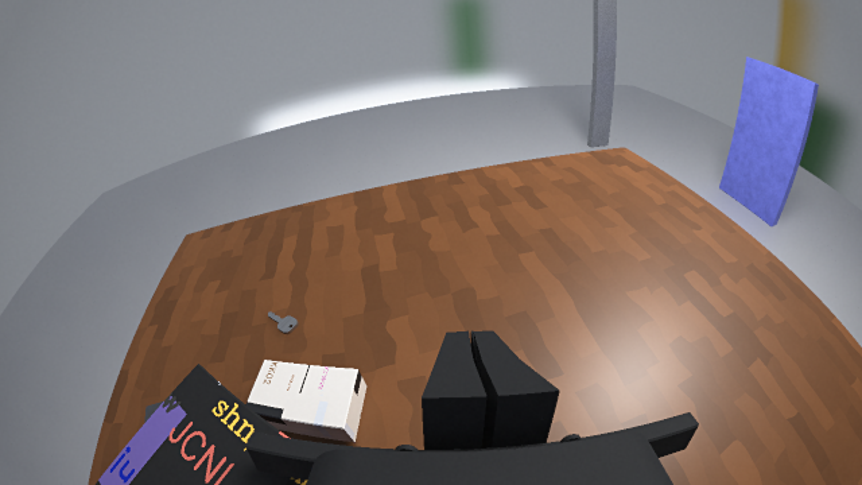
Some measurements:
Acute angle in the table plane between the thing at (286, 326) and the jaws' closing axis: 29°
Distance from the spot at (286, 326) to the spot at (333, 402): 11.8 centimetres
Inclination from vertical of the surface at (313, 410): 90°
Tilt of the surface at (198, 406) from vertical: 90°
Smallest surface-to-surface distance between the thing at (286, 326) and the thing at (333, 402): 4.8 centimetres
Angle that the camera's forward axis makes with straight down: 53°
